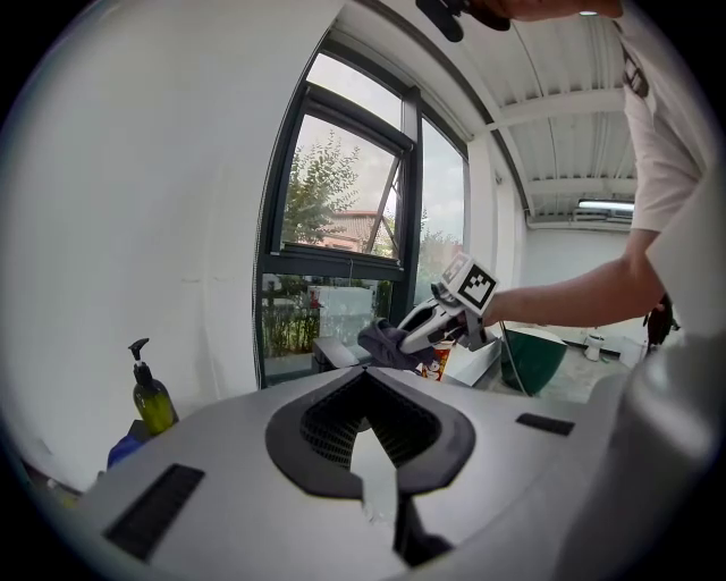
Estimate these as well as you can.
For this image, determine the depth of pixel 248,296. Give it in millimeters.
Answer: 322 mm.
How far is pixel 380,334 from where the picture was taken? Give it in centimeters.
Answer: 27.4 cm.
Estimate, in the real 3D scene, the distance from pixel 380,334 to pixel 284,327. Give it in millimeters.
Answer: 651 mm.
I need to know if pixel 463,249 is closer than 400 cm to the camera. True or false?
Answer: True.
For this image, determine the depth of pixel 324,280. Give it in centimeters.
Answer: 83.3 cm.
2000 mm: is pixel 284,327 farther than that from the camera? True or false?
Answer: False.
